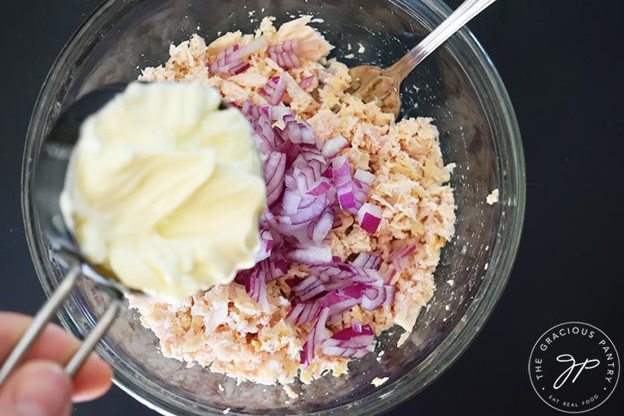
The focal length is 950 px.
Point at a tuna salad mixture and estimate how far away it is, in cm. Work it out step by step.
Pixel: (311, 216)
Endpoints: (308, 17), (308, 381)
Span in the image = 381 - 17 = 364 px
True span ≈ 16.2 cm
Distance from the camera = focal length · true span / span in the image = 950 · 16.2 / 364 = 42.3 cm
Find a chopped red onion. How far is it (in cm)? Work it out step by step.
Pixel: (310, 228)
Endpoints: (236, 50), (345, 356)
Span in the image = √((345 - 236)² + (356 - 50)²) = 325 px
True span ≈ 14.2 cm
Distance from the camera = focal length · true span / span in the image = 950 · 14.2 / 325 = 41.5 cm
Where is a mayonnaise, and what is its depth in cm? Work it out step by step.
Pixel: (165, 189)
Endpoints: (145, 84), (186, 296)
Span in the image = √((186 - 145)² + (296 - 84)²) = 216 px
True span ≈ 7.1 cm
Distance from the camera = focal length · true span / span in the image = 950 · 7.1 / 216 = 31.2 cm
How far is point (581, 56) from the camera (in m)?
0.470
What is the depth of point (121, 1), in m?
0.411
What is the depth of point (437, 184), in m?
0.440
